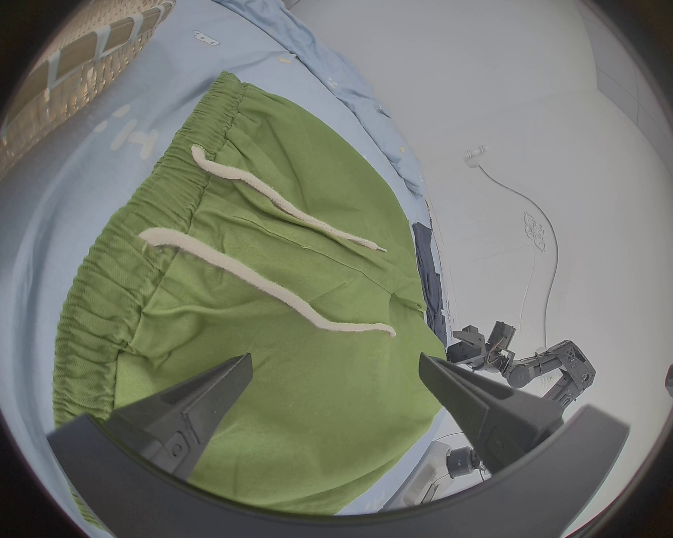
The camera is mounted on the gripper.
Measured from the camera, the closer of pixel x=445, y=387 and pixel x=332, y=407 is pixel x=445, y=387.
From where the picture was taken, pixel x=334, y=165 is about one hundred eighty-three millimetres away.
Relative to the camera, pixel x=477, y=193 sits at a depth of eight hundred sixty-nine millimetres.
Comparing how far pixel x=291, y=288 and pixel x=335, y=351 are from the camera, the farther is pixel x=335, y=351.
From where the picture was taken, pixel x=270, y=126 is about one hundred nineteen millimetres away.
